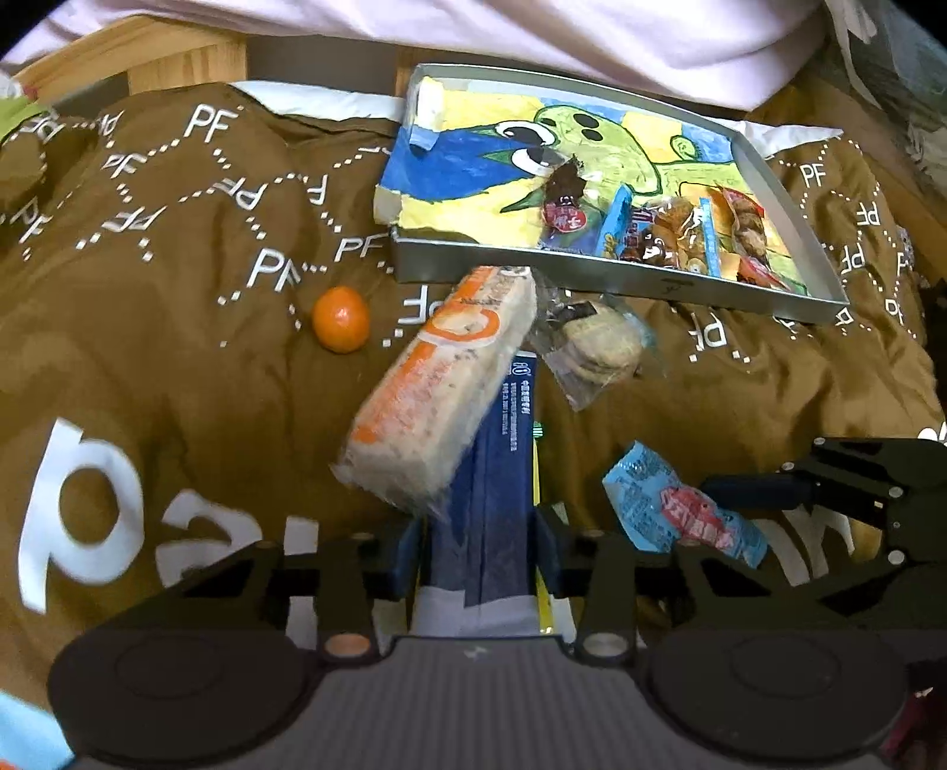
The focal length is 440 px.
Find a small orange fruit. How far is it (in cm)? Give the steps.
Position in the image: (342, 318)
Endpoints: (313, 329), (369, 310)
Apparent size = √((369 − 313)² + (329 − 310)²) = 59 px
Physical size ≈ 3.0 cm
Distance = focal length × physical size ÷ apparent size = 440 × 3.0 ÷ 59 = 22.4 cm
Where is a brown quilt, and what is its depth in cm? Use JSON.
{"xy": [166, 332], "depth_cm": 16.6}
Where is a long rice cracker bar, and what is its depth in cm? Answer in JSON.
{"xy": [441, 385], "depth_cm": 15.1}
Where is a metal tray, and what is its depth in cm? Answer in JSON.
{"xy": [622, 282], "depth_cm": 24.6}
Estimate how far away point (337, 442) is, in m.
0.18
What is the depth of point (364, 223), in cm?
27.4
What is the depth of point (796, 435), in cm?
22.6
